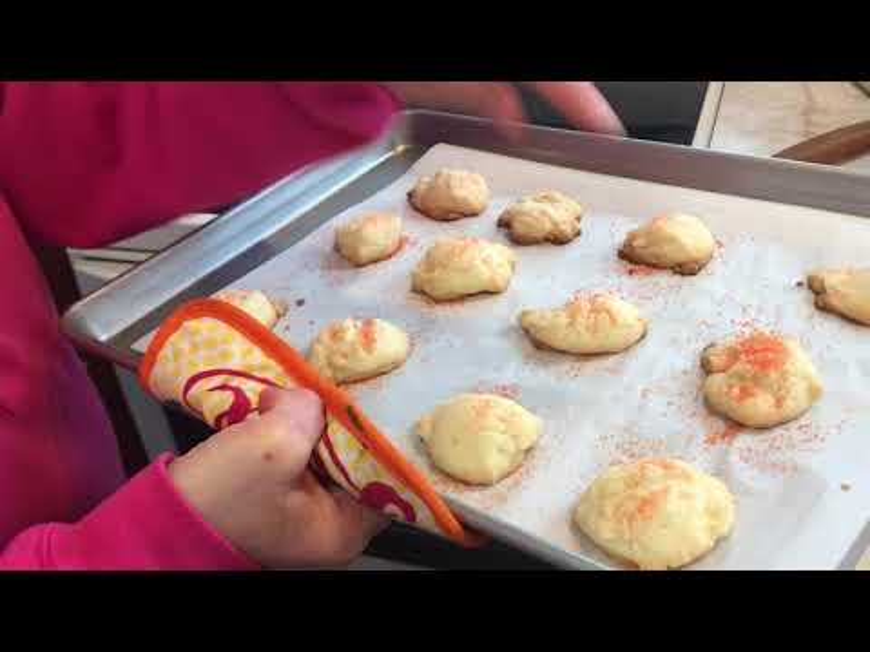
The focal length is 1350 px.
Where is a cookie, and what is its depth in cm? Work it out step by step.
Pixel: (657, 513)
Edge pixels: (575, 511), (734, 513)
Span in pixels = √((734 − 575)² + (513 − 511)²) = 159 px
True span ≈ 6.7 cm
Depth = focal length × true span / span in pixels = 1350 × 6.7 / 159 = 56.9 cm
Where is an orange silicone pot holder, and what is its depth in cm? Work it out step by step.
Pixel: (256, 361)
Edge pixels: (162, 325), (481, 538)
Span in pixels = √((481 − 162)² + (538 − 325)²) = 384 px
True span ≈ 16.9 cm
Depth = focal length × true span / span in pixels = 1350 × 16.9 / 384 = 59.4 cm
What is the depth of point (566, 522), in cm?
59.1
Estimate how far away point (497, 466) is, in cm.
61.1
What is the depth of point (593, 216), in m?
0.772
